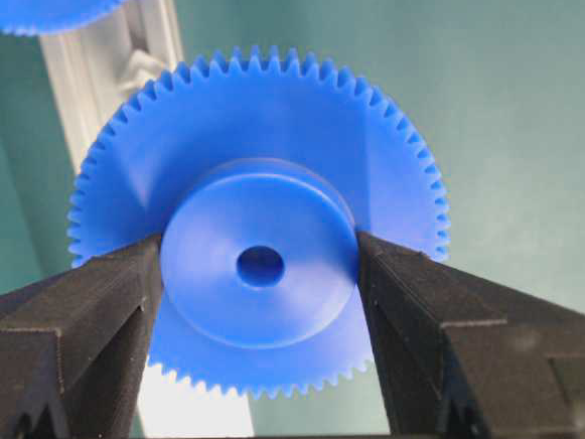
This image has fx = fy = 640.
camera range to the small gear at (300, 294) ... 16.3 cm.
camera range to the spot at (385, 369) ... 14.2 cm.
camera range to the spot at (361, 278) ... 16.0 cm.
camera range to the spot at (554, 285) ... 38.0 cm.
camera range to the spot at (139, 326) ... 14.6 cm.
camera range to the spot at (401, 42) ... 32.5 cm.
